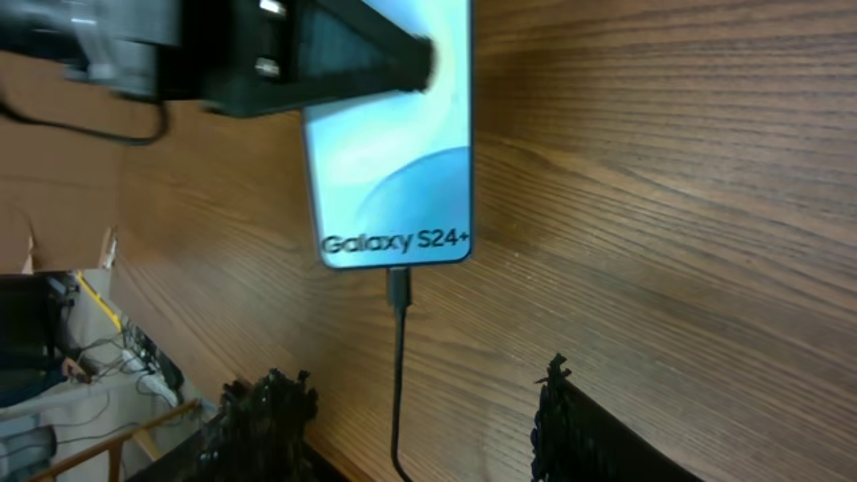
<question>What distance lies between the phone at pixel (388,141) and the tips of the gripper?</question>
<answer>Something like 13.2 cm.</answer>
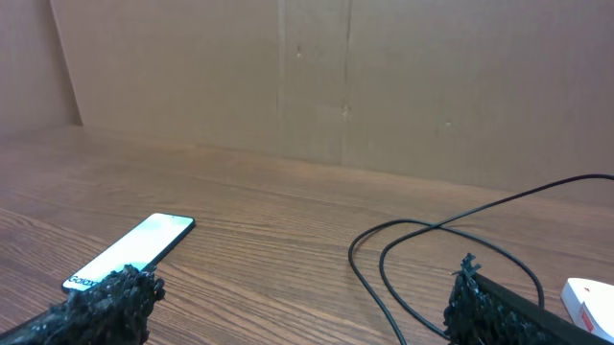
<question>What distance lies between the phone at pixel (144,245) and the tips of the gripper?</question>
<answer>Something like 37.9 cm.</answer>
